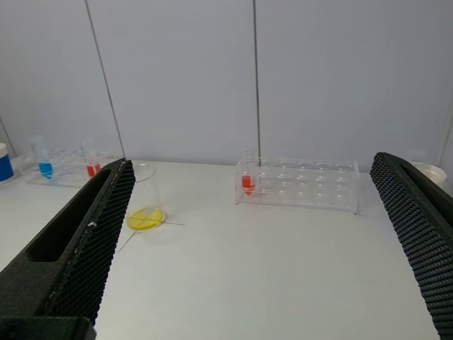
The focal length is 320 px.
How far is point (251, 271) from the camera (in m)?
0.483
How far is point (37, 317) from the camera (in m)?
0.063
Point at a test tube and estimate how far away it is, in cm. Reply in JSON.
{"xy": [38, 143], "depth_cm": 78.1}
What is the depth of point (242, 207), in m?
0.639
